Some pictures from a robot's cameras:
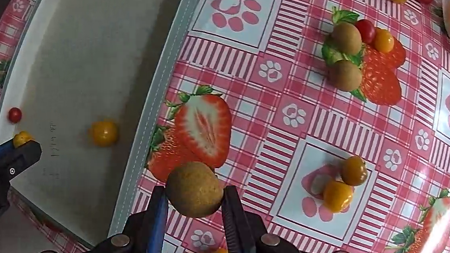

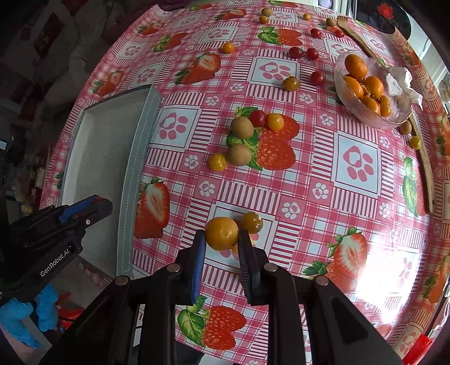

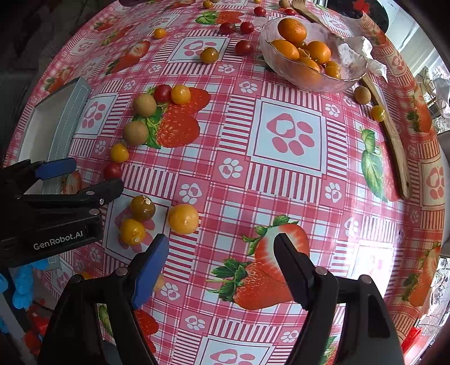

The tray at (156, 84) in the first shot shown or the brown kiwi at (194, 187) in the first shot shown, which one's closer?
the brown kiwi
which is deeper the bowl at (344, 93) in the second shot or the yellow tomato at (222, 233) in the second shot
the bowl
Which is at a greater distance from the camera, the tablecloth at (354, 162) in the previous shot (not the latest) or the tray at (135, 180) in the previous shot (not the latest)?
the tray
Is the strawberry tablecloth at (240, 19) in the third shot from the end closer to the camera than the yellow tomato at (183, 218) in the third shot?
no
